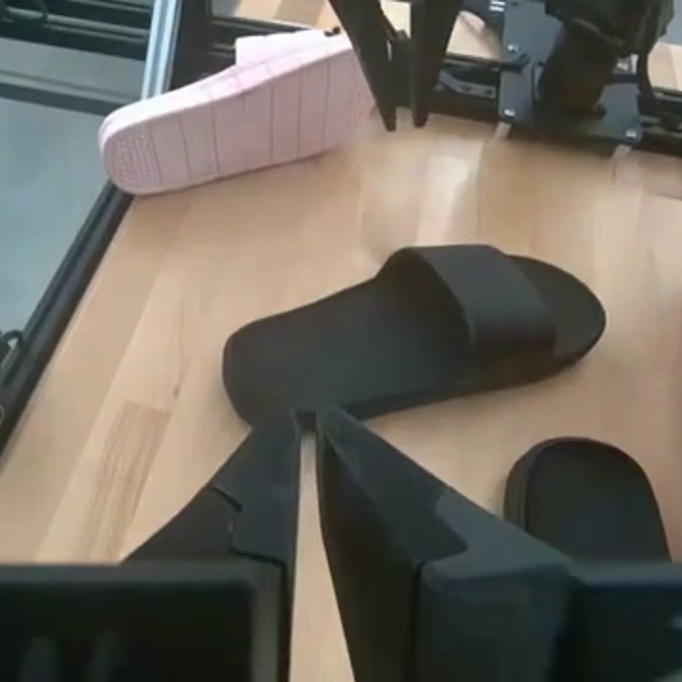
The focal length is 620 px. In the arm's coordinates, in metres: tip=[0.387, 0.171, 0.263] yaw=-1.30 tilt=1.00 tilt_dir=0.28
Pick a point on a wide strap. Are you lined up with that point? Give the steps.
Wide strap: pixel (468, 271)
Where the gripper would land, going straight down: (277, 680)
Offset right in the image ~ 0.126 m
Offset up in the image ~ 0.226 m
Image right, in the arm's axes = (cos(yaw), sin(yaw)) = (cos(-1.30), sin(-1.30)) = (0.267, -0.964)
Image up, in the arm's axes = (-sin(yaw), cos(yaw)) = (0.964, 0.267)
Move = offset right * image right + offset up * image up = 0.126 * (0.267, -0.964) + 0.226 * (0.964, 0.267) = (0.252, -0.061) m
Goal = tip + move = (0.387, 0.171) + (0.252, -0.061) = (0.639, 0.110) m
Distance to move = sqrt(0.252**2 + (-0.061)**2) = 0.259 m
Lined up (within 0.02 m)? 0.259 >= 0.02, so no
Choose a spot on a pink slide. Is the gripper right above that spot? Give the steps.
Pink slide: pixel (283, 107)
Where the gripper would land, going straight down: (277, 680)
Offset right in the image ~ 0.008 m
Offset up in the image ~ 0.392 m
Image right, in the arm's axes = (cos(yaw), sin(yaw)) = (cos(-1.30), sin(-1.30)) = (0.267, -0.964)
Image up, in the arm's axes = (-sin(yaw), cos(yaw)) = (0.964, 0.267)
Move = offset right * image right + offset up * image up = 0.008 * (0.267, -0.964) + 0.392 * (0.964, 0.267) = (0.380, 0.097) m
Goal = tip + move = (0.387, 0.171) + (0.380, 0.097) = (0.767, 0.268) m
Distance to move = sqrt(0.380**2 + 0.097**2) = 0.392 m
Lined up (within 0.02 m)? 0.392 >= 0.02, so no
